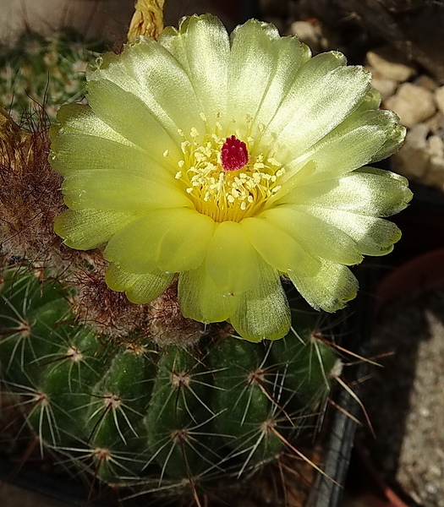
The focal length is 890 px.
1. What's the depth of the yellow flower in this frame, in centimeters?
The image puts the yellow flower at a depth of 15.4 centimetres.
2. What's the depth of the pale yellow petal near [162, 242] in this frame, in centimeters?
The image puts the pale yellow petal near [162, 242] at a depth of 13.3 centimetres.
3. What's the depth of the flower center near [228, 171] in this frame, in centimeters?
The image puts the flower center near [228, 171] at a depth of 15.3 centimetres.
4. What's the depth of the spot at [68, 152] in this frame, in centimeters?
The image puts the spot at [68, 152] at a depth of 13.8 centimetres.
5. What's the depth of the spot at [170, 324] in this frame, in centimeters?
The image puts the spot at [170, 324] at a depth of 14.9 centimetres.
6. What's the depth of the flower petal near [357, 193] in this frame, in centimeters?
The image puts the flower petal near [357, 193] at a depth of 14.3 centimetres.
